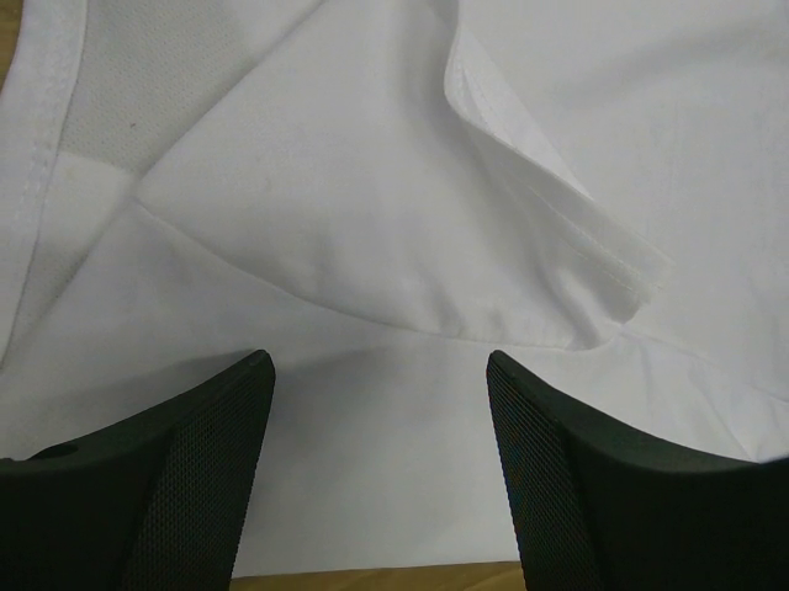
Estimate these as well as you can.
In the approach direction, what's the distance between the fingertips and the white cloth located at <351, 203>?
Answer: 2.0 inches.
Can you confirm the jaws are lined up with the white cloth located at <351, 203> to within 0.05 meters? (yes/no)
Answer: Yes.
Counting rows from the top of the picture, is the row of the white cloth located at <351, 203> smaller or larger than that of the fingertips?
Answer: Smaller.
